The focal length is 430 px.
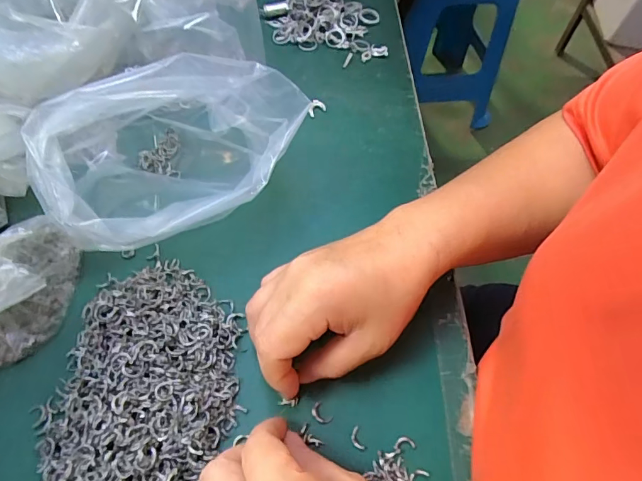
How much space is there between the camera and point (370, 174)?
14.90 inches

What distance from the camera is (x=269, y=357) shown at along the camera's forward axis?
226 mm

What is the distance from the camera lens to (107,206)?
307 mm

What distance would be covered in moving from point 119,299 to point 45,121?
11.6 centimetres

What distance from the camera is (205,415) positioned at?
0.254 m

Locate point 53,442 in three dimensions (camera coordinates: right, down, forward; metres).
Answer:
(-0.155, 0.117, 0.249)

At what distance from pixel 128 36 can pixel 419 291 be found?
0.362m

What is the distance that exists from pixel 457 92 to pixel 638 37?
50.2cm

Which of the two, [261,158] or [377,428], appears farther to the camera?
[261,158]

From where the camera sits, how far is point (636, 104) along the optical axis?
0.232 m

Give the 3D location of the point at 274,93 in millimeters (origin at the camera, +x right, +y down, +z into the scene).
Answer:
(-35, -110, 322)

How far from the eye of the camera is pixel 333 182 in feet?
1.222

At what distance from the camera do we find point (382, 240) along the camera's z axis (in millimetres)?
251

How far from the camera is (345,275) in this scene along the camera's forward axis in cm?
22.9

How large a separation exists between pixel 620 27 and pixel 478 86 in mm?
406

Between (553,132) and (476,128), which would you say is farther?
(476,128)

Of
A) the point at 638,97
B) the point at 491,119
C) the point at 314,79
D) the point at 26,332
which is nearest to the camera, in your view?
the point at 638,97

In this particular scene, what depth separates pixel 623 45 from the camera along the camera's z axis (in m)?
1.241

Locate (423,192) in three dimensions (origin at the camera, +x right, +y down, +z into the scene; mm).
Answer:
(88, -41, 371)

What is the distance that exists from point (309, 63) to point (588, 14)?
1.340m

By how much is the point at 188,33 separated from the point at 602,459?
420 mm

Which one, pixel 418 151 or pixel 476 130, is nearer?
pixel 418 151

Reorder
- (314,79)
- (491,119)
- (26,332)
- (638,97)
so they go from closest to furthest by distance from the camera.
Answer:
1. (638,97)
2. (26,332)
3. (314,79)
4. (491,119)
